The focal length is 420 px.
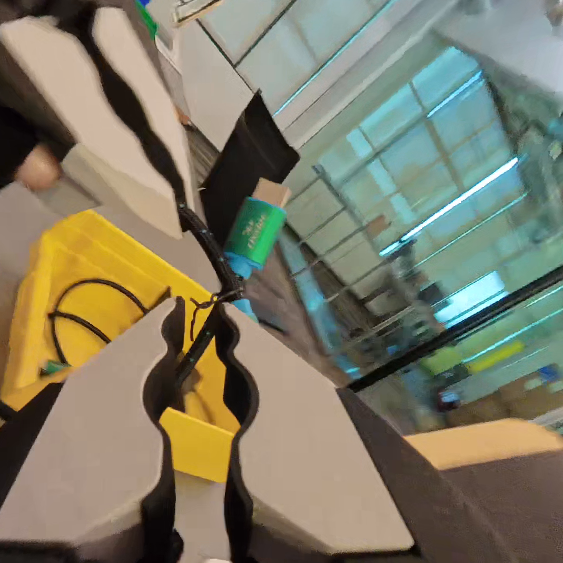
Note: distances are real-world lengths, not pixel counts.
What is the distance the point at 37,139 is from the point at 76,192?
0.083 ft

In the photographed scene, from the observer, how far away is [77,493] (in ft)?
0.198

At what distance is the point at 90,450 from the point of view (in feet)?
0.226

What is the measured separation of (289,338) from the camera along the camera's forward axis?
3.450 meters

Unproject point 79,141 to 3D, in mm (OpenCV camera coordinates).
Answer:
(-73, -48, 148)

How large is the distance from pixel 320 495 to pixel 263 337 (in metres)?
0.050

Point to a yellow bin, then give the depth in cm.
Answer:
(89,257), 44.3 cm

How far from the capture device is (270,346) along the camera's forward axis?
0.109 metres

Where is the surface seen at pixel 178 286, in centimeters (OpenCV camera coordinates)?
(-13.0, 0.8, 50.9)

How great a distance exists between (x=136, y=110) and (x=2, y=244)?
1.146 ft

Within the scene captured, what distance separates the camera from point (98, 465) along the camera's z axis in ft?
0.218

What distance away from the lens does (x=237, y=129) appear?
54.04 inches

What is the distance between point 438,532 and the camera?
6.6cm

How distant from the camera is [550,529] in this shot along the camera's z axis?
37.1 cm
